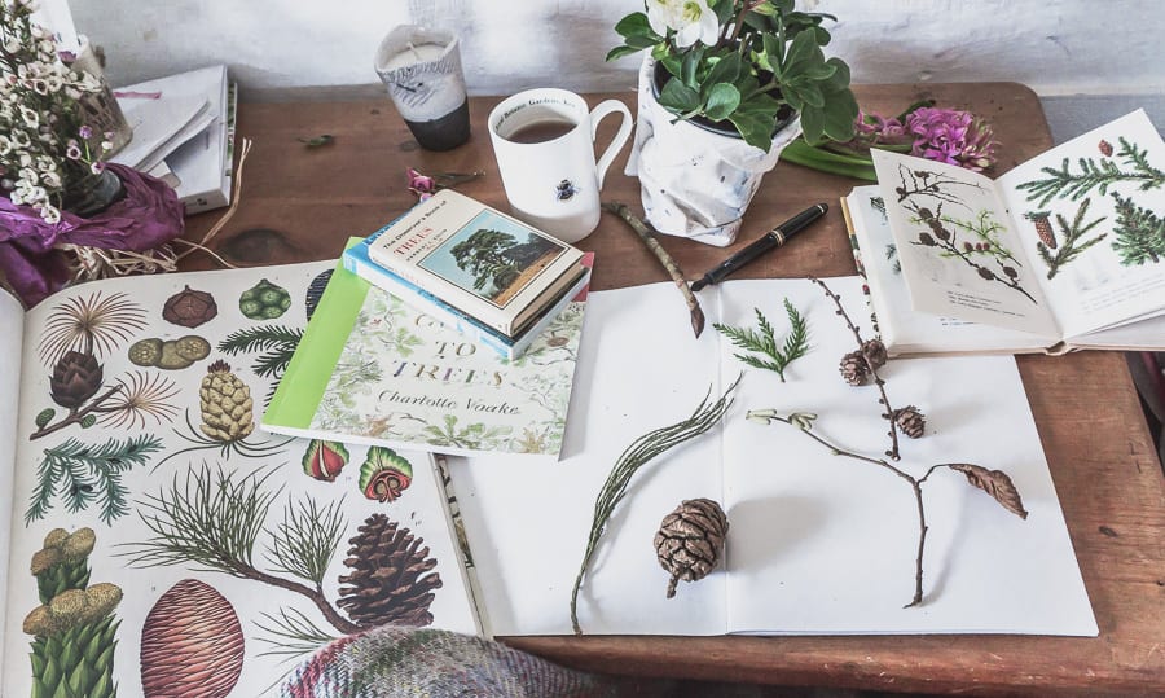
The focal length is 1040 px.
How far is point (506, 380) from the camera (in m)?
0.672
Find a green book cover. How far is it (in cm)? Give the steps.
Location: (421, 378)
Opposite edges: (289, 365), (568, 394)
Size in the image = sqrt((568 - 289)**2 + (394 - 365)**2) = 281 px
True size ~ 18.1 cm
Depth = focal length * true size / size in the image = 1040 * 18.1 / 281 = 67.0 cm
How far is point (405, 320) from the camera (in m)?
0.708
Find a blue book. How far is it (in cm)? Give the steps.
Location: (456, 314)
Opposite edges: (344, 267), (549, 324)
Size in the image = sqrt((549 - 344)**2 + (324 - 267)**2) = 213 px
True size ~ 14.2 cm
Depth = focal length * true size / size in the image = 1040 * 14.2 / 213 = 69.3 cm
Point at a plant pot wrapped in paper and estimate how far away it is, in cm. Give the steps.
Location: (697, 168)
Opposite edges: (637, 121), (746, 209)
Size in the image = sqrt((746 - 637)**2 + (209 - 121)**2) = 140 px
True size ~ 9.4 cm
Depth = focal length * true size / size in the image = 1040 * 9.4 / 140 = 69.8 cm
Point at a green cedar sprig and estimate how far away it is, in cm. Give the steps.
Location: (633, 466)
Opposite edges: (571, 624), (737, 378)
Size in the image = sqrt((737 - 571)**2 + (624 - 378)**2) = 297 px
True size ~ 18.1 cm
Depth = focal length * true size / size in the image = 1040 * 18.1 / 297 = 63.4 cm
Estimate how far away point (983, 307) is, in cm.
66.2
